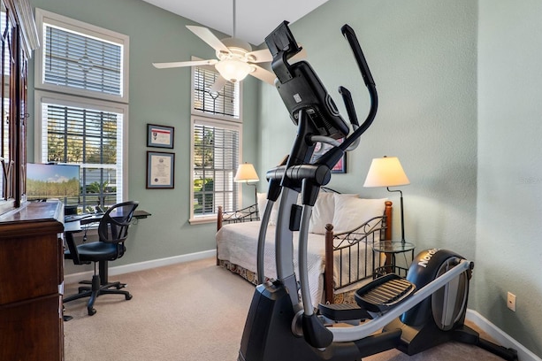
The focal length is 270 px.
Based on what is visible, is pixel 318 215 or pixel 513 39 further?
pixel 318 215

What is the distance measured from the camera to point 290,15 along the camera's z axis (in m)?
4.04

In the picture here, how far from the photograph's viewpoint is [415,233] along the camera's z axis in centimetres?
275

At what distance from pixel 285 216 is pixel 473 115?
2.07m

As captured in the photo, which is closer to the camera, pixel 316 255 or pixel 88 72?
pixel 316 255

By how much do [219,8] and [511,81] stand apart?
3.53m

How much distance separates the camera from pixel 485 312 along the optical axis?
2.21 meters

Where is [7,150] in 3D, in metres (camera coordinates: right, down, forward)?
(-1.25, -0.14, 1.27)

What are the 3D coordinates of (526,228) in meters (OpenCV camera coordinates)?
(1.75, 0.33, 1.86)

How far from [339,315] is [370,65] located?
109 inches

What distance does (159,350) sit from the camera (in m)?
1.96

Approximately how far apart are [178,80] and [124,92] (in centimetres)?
78

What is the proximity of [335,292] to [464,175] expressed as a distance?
1.53 m

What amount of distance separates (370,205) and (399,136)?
0.81 m

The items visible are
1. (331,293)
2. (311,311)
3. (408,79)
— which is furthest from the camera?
(408,79)

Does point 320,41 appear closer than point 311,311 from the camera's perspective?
No

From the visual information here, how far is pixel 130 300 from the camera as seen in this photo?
2742 millimetres

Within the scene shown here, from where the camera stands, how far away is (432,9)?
2629 millimetres

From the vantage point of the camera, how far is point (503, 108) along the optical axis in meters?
2.05

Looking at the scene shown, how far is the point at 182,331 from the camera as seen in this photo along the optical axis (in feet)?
7.24

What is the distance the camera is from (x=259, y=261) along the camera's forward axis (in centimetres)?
150

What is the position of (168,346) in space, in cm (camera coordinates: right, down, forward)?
(-77, 124, 201)

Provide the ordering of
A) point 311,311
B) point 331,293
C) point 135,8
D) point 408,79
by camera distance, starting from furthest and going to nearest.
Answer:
point 135,8 → point 408,79 → point 331,293 → point 311,311
